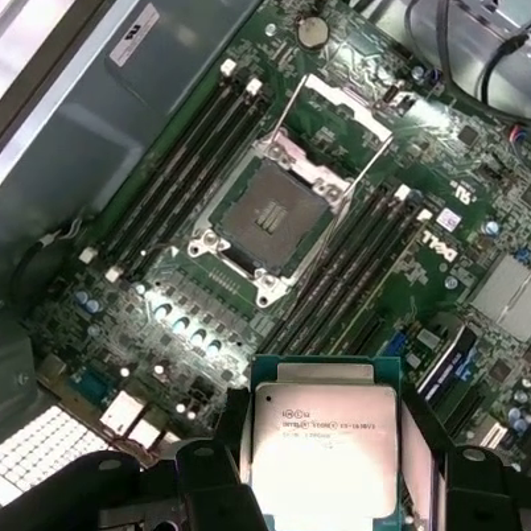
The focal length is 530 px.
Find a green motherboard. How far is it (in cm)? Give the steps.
Location: (317, 208)
Opposite edges: (143, 159), (520, 438)
Size in the image = √((520 − 143)² + (438 − 159)²) = 469 px
Actual size ≈ 30.7 cm
Distance from the camera = focal length × actual size ÷ size in the image = 530 × 30.7 ÷ 469 = 34.7 cm
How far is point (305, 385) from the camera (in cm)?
15.0
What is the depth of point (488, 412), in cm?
34.2
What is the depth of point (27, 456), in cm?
24.8
